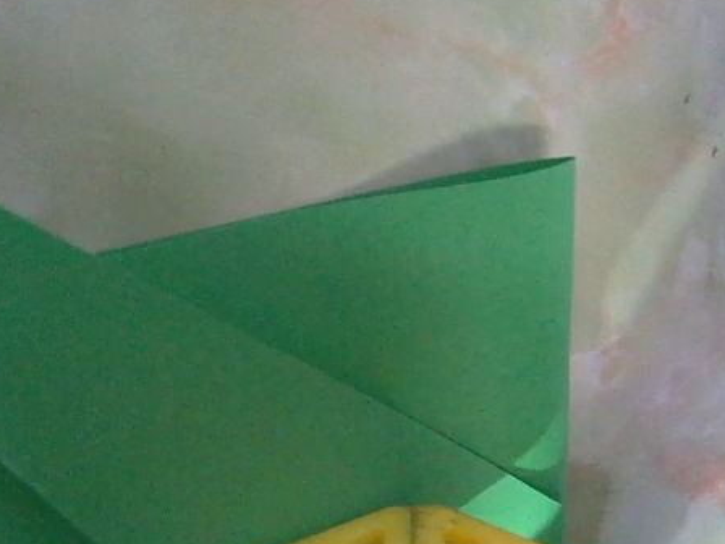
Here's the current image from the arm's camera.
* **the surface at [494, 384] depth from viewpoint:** 9.4 centimetres.
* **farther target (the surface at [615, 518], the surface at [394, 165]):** The surface at [615, 518].
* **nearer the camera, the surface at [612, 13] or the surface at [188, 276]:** The surface at [188, 276].
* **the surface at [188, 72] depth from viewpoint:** 6.4 centimetres.
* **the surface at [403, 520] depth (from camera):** 8.2 centimetres.
